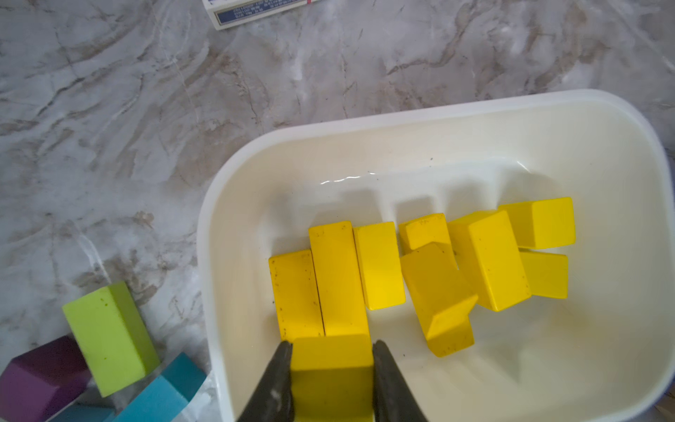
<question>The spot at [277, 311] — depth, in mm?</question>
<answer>150 mm</answer>
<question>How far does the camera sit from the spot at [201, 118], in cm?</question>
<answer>16.2 cm</answer>
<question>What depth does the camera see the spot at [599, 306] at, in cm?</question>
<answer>15.1 cm</answer>
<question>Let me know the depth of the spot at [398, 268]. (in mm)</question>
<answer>145 mm</answer>
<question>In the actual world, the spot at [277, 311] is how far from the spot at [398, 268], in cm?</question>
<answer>8.0 cm</answer>
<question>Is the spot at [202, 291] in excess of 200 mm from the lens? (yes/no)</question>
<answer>no</answer>
